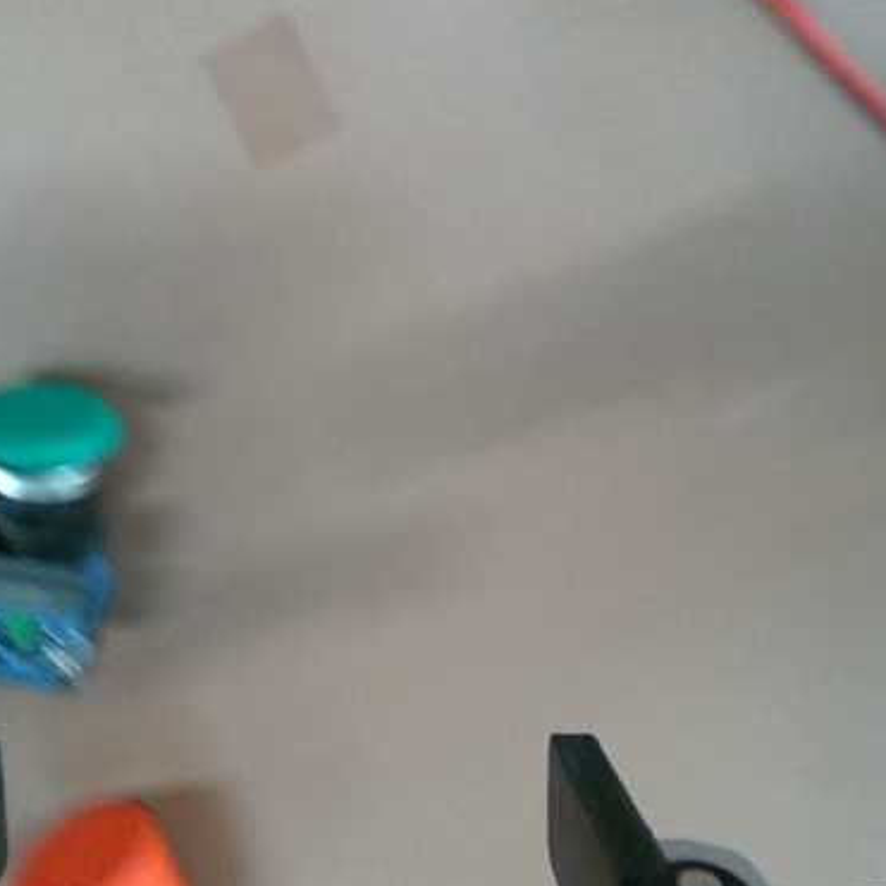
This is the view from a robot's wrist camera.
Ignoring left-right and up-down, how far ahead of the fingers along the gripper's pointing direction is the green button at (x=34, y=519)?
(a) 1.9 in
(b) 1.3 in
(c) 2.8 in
(c)
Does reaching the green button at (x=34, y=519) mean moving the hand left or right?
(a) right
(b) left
(b)
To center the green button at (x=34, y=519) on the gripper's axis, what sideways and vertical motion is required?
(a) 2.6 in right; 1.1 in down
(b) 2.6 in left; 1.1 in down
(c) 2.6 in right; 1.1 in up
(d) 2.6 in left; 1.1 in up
(d)
